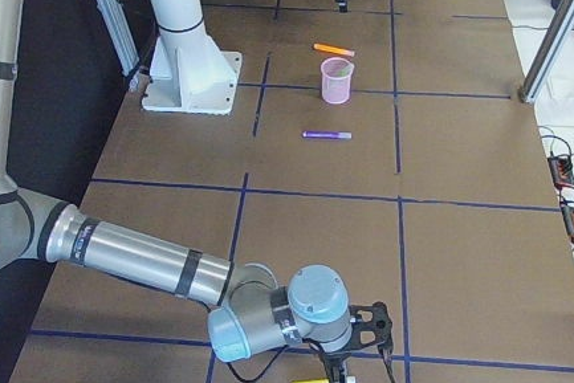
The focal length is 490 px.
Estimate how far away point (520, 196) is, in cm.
124.4
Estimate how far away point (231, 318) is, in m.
0.656
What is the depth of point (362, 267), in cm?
112.7
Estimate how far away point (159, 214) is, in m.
1.214
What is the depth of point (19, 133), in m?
1.096
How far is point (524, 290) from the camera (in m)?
1.093
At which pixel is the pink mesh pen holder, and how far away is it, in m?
(336, 78), 1.396 m
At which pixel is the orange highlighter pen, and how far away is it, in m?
(345, 52), 1.571 m
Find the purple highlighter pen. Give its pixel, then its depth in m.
(308, 133), 1.365 m
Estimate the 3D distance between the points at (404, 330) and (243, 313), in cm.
49.7
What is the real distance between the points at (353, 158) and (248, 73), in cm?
46.1
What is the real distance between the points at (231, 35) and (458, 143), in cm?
82.5
